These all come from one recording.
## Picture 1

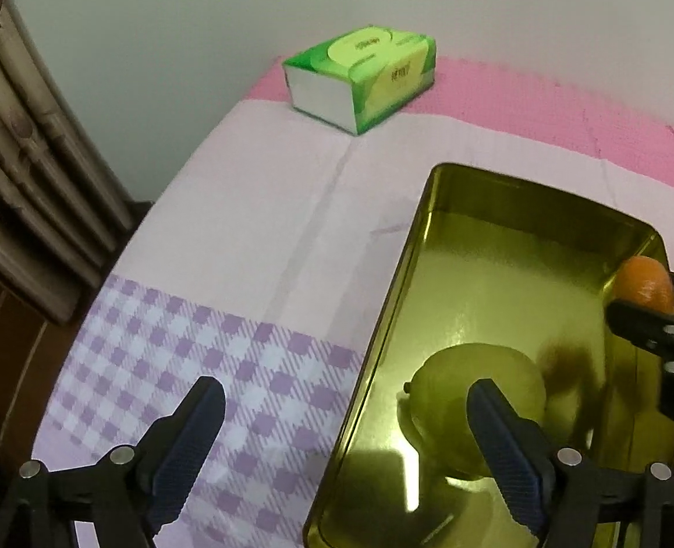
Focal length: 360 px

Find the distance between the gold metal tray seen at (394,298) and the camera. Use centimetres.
About 17.9 cm
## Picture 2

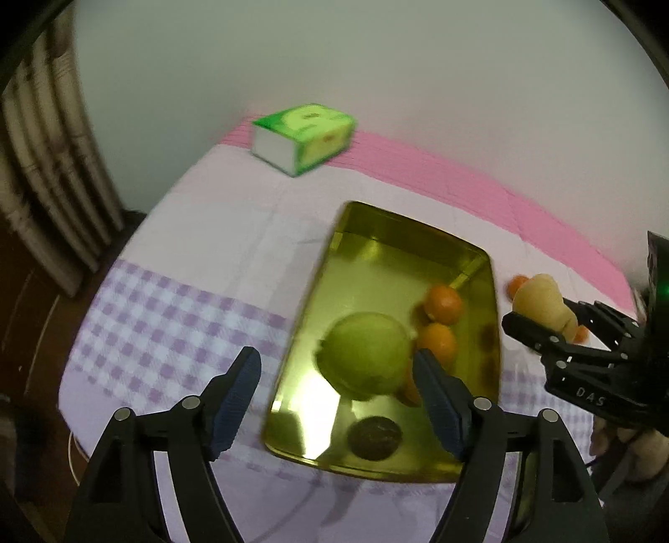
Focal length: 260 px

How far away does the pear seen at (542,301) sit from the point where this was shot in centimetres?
About 14.1 cm
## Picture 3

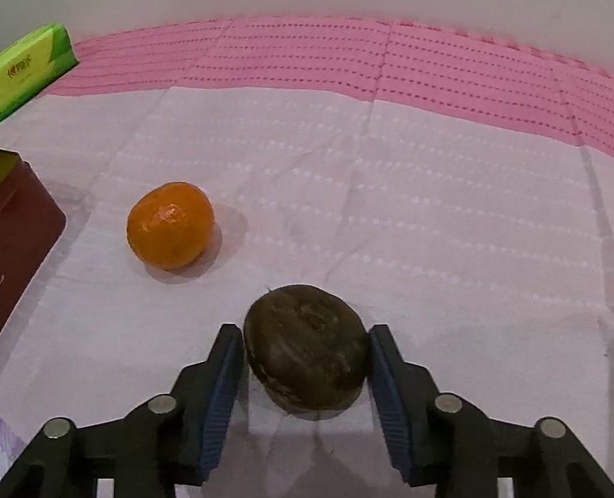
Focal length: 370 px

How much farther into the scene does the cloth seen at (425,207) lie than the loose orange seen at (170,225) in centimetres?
About 3.0 cm
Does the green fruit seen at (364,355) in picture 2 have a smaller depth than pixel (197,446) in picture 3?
No
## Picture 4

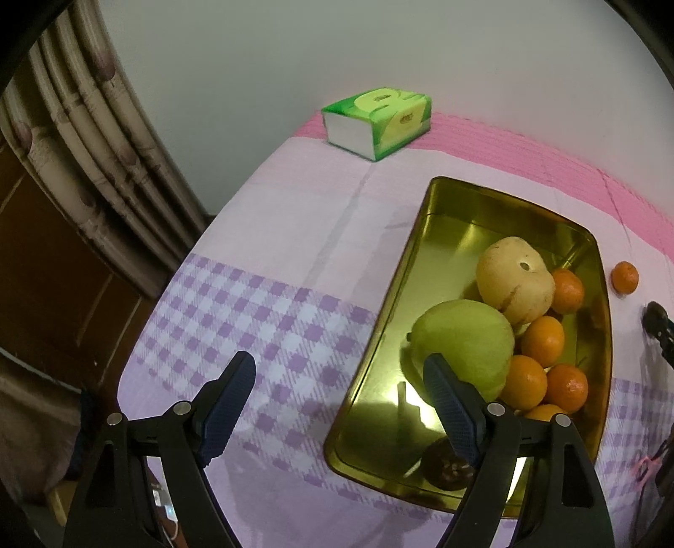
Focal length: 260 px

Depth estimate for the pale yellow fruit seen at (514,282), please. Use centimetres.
About 14.0 cm
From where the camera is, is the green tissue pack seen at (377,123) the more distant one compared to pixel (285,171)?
No
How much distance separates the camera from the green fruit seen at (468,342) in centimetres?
About 11.3 cm
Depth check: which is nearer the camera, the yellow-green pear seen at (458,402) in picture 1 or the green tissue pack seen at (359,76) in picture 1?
The yellow-green pear
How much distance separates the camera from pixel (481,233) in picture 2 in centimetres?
About 33.9 cm
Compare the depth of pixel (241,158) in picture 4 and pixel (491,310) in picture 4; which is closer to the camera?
Pixel (491,310) in picture 4
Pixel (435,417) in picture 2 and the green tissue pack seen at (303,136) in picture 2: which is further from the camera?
The green tissue pack seen at (303,136) in picture 2
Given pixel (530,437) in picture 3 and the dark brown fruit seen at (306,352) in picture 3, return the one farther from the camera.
The dark brown fruit seen at (306,352) in picture 3
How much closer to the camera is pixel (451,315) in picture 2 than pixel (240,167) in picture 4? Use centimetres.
45.3 cm
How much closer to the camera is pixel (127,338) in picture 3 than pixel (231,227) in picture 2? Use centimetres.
13.4 cm
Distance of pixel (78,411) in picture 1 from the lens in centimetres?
About 19.7 cm
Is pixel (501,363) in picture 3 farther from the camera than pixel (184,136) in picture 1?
No
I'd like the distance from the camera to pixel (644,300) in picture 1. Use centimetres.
About 12.1 cm
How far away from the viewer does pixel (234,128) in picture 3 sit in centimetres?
About 20.5 cm
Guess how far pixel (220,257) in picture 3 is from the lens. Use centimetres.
About 15.3 cm
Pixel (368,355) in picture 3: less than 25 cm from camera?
Yes
